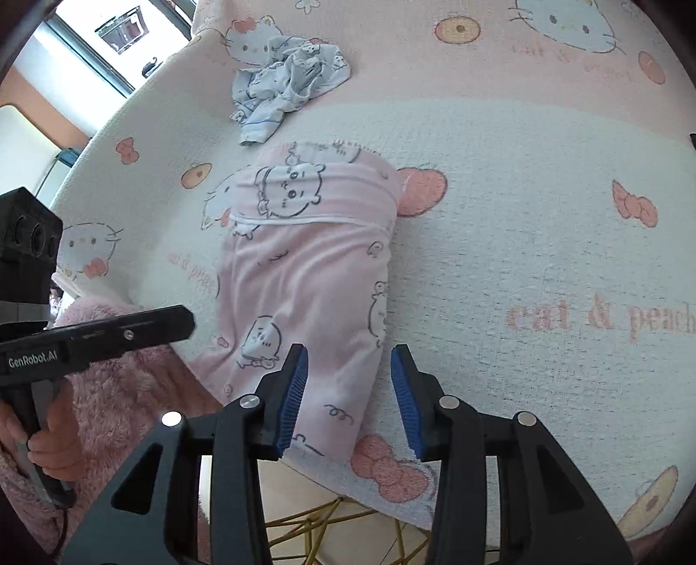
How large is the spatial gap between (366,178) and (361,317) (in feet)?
0.221

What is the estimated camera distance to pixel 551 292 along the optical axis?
114mm

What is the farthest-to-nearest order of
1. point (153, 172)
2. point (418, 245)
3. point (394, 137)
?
point (153, 172) > point (394, 137) > point (418, 245)

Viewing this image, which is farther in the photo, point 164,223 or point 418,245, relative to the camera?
point 164,223

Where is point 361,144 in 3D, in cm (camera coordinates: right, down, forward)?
(1.6, -13.6, 23.2)

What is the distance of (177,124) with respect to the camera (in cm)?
35.0

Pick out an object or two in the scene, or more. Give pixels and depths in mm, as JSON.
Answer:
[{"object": "crumpled pale blue garment", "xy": [286, 91], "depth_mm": 324}, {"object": "cat-print blanket", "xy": [521, 217], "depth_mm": 138}]

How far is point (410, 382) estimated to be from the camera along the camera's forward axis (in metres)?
0.085

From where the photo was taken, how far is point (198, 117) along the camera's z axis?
371 millimetres

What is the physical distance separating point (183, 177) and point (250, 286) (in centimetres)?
38.5

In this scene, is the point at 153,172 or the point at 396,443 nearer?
the point at 396,443

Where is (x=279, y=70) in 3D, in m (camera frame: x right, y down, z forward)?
(-0.110, -0.365, 0.336)

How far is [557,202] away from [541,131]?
0.270 feet

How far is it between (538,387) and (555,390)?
0.035 feet

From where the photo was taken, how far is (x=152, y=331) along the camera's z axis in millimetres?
129

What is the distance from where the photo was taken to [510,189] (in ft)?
0.485

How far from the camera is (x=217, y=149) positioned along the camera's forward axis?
1.289ft

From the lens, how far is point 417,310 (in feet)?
0.483
